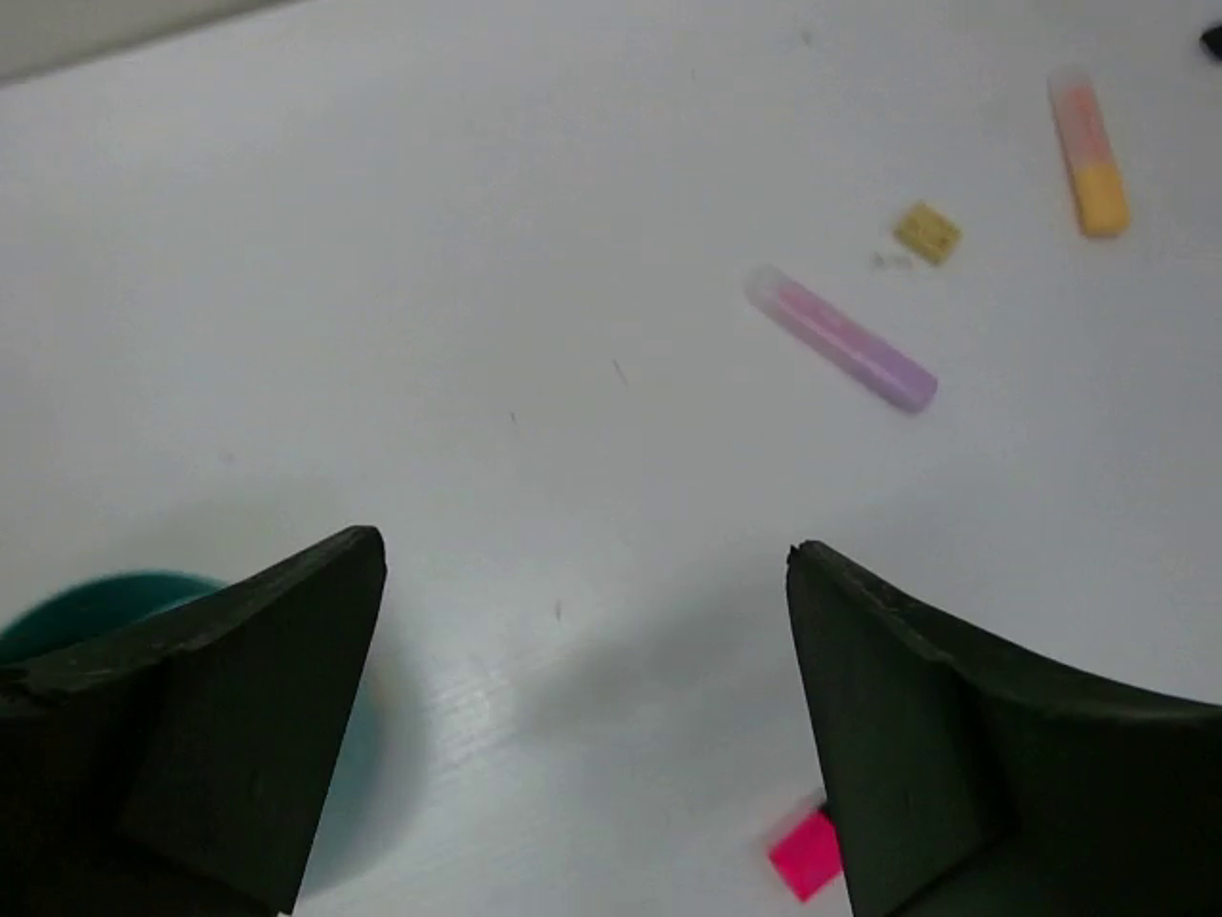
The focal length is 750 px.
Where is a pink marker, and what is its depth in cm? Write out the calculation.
Location: (808, 316)
Edges: (749, 278), (929, 401)
Span in pixels = √((929 - 749)² + (401 - 278)²) = 218 px
True span ≈ 12.2 cm
Depth = focal length × true span / span in pixels = 750 × 12.2 / 218 = 42.0 cm
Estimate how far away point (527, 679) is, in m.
0.375
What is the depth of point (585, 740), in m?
0.368
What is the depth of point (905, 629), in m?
0.094
